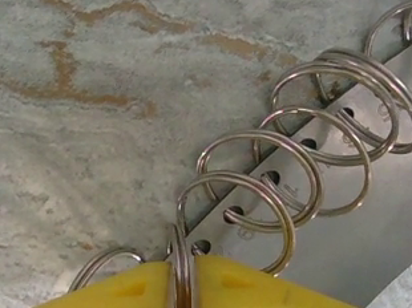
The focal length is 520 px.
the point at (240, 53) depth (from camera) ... 9.4 cm
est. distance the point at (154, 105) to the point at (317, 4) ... 3.5 cm
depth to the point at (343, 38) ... 9.8 cm
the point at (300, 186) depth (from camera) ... 10.9 cm
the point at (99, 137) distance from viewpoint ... 9.3 cm
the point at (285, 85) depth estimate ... 9.9 cm
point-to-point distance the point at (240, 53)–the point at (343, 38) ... 2.1 cm
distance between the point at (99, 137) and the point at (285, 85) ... 3.6 cm
